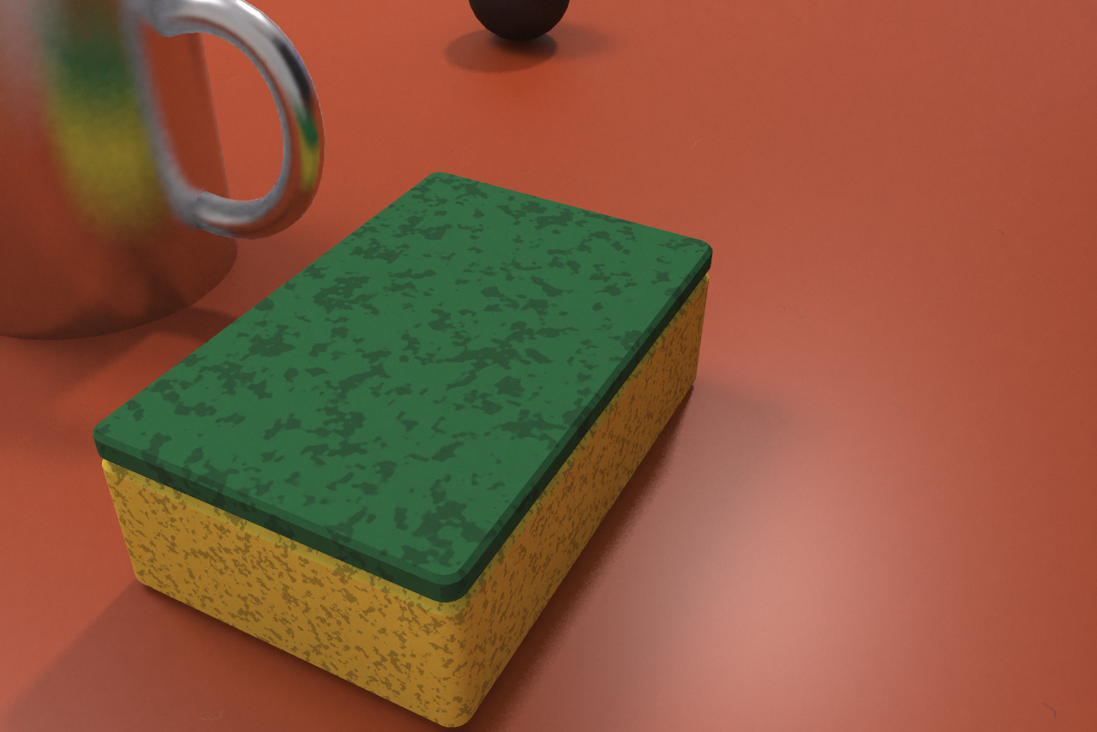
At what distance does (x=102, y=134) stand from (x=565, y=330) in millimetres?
120

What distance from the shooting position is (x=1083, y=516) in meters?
0.23

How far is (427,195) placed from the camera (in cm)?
25.6

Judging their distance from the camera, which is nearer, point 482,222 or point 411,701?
point 411,701

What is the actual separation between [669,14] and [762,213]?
0.593ft

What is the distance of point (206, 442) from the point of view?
184mm

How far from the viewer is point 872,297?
296 mm

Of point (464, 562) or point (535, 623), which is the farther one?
point (535, 623)

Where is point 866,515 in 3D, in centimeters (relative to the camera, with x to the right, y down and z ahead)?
(6.7, 3.2, 22.8)

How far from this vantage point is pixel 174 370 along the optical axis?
199 millimetres

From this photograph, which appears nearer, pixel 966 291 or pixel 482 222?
pixel 482 222

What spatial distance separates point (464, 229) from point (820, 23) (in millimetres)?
292

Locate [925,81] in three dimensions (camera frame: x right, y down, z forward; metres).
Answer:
(0.147, -0.111, 0.421)

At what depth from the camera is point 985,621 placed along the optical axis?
20.6 centimetres

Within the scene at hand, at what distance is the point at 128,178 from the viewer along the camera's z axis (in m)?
0.26

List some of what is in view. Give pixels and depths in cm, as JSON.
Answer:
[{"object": "mug", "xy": [132, 159], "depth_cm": 25.4}]

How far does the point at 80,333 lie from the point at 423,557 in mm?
151

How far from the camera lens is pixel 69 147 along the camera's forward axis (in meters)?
0.24
